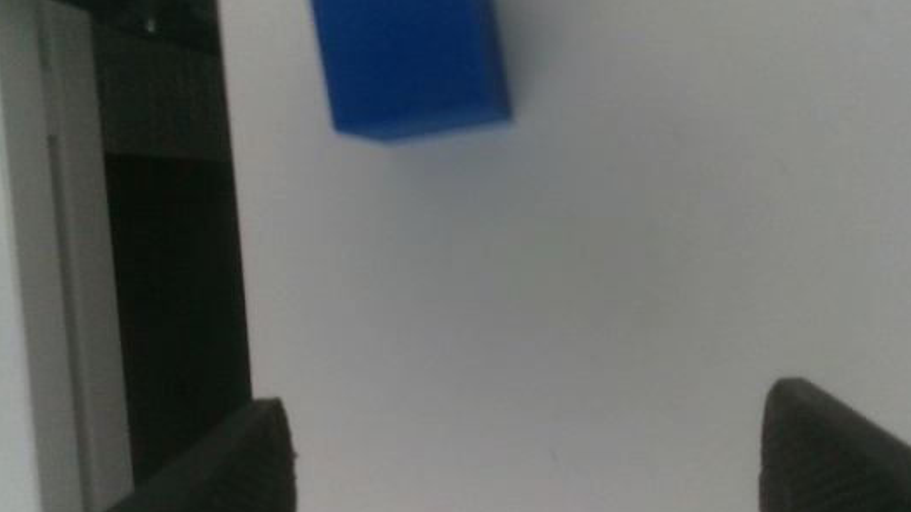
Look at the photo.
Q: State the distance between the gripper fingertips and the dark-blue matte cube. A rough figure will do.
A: Something like 16 cm.
